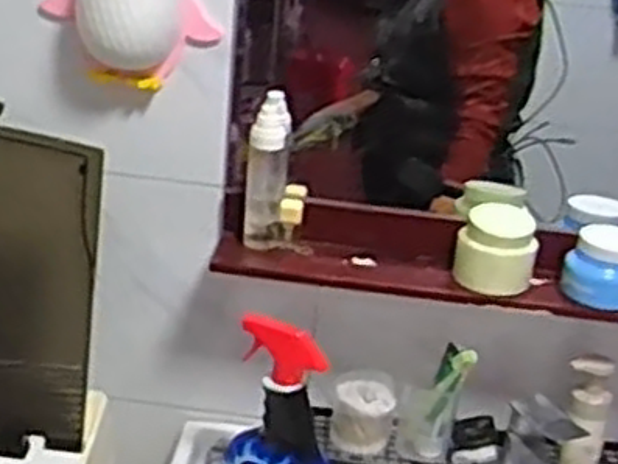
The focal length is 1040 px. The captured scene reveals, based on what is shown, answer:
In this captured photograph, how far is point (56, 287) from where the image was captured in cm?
113.0

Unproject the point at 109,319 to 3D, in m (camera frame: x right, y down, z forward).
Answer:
(-0.247, 0.109, 1.272)

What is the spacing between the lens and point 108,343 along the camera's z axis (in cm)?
128.0

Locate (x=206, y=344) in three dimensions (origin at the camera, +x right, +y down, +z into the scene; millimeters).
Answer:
(-130, 143, 1302)

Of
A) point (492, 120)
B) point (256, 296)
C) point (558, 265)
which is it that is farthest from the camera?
point (492, 120)

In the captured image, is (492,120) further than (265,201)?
Yes

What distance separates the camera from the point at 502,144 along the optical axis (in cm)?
218.5

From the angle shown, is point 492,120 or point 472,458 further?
point 492,120

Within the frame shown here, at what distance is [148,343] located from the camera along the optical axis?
128.9 centimetres

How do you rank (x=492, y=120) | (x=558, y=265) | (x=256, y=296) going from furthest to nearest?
(x=492, y=120) > (x=256, y=296) > (x=558, y=265)

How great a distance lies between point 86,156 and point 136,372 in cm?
33.3

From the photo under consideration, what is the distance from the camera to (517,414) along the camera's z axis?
3.870 ft

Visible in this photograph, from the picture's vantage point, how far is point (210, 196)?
1221mm

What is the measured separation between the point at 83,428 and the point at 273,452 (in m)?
0.225

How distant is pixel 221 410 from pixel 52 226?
13.94 inches

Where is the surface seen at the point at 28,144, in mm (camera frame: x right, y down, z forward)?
(-295, -91, 1097)

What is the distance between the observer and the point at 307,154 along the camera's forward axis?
230.2 centimetres

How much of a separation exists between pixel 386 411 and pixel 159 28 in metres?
0.490

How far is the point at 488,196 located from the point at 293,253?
226 mm

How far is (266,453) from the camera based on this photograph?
110.0cm

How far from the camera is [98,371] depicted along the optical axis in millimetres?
1279

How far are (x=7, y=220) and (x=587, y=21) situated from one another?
1.997 metres

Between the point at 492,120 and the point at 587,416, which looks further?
the point at 492,120
